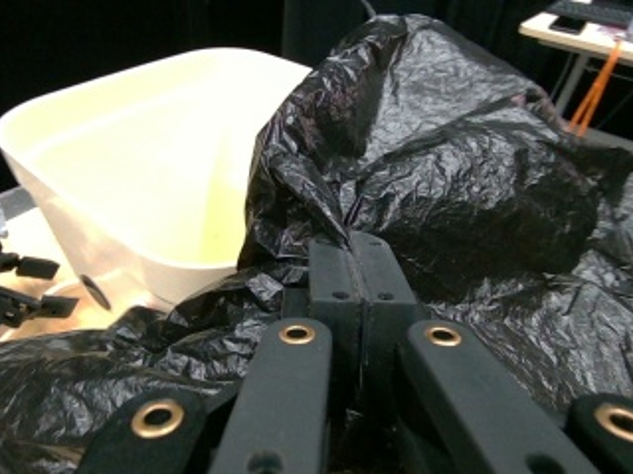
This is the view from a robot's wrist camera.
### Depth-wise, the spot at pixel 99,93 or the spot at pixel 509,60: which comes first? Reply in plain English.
The spot at pixel 99,93 is the nearer one.

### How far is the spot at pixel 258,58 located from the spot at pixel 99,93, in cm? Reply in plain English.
Straight line: 10.4 cm.

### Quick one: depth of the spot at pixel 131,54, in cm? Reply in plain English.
130.6 cm or so.

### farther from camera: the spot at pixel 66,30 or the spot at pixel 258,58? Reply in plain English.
That's the spot at pixel 66,30.

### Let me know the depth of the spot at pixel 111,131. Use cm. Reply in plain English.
Maybe 26.2 cm.

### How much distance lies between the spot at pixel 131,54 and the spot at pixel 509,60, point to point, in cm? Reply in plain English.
It comes to 146.2 cm.

